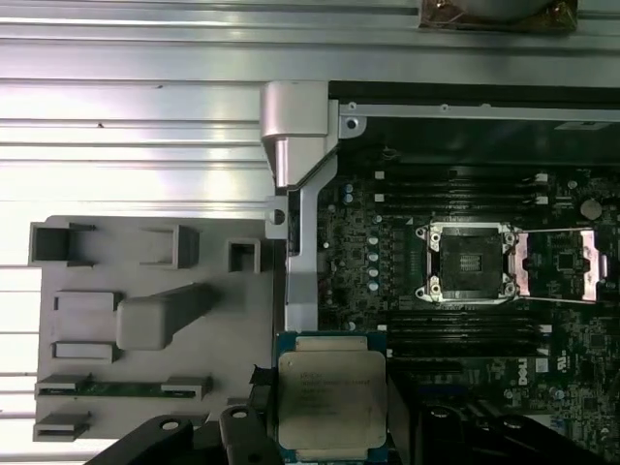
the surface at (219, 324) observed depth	14.2 inches
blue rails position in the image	not found
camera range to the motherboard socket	13.9 inches
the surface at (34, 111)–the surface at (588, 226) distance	21.4 inches
